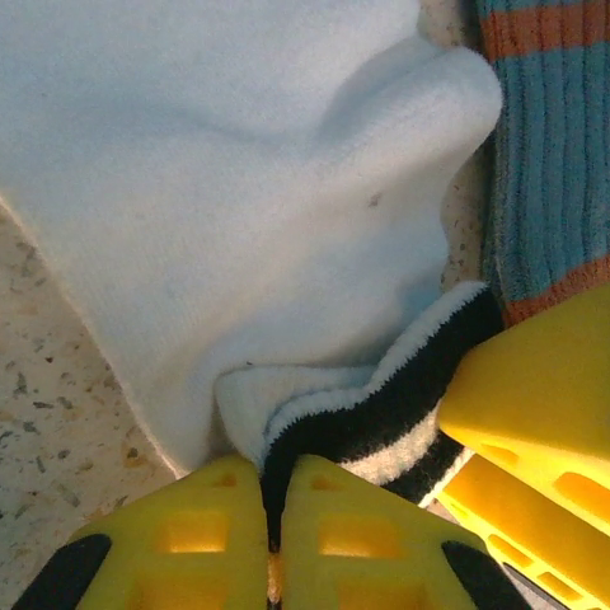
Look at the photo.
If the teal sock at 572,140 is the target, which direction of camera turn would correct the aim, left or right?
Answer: right
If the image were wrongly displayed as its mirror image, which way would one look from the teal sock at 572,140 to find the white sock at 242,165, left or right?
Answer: right
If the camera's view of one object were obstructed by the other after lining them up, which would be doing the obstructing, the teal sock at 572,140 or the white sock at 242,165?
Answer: the white sock
